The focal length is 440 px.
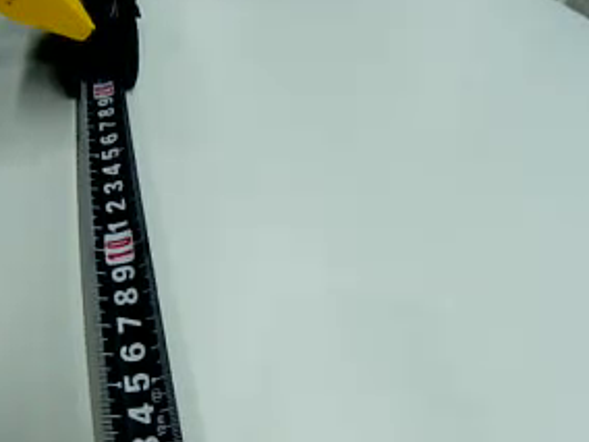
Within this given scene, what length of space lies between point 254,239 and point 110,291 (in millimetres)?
64

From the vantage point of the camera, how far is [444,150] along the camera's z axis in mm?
249

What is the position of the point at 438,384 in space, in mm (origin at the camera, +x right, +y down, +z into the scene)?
(60, 60, 160)

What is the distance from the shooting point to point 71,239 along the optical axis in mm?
160

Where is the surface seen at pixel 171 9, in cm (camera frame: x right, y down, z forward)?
(-7.8, -16.1, 29.2)

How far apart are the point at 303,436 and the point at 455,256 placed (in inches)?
4.45

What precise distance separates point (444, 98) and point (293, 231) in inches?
6.85

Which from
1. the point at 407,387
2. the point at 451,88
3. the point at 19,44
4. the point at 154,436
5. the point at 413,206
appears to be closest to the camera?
the point at 154,436

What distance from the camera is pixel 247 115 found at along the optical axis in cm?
22.6

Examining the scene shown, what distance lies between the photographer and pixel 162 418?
113 millimetres

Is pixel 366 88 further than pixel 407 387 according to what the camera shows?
Yes

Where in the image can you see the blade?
(125, 295)

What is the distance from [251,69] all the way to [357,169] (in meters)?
0.091

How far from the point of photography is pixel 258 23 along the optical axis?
0.295 metres

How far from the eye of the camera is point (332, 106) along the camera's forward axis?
0.247 metres

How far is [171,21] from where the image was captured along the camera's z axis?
10.98 inches

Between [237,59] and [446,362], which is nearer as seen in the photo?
[446,362]

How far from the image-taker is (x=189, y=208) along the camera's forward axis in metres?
0.181
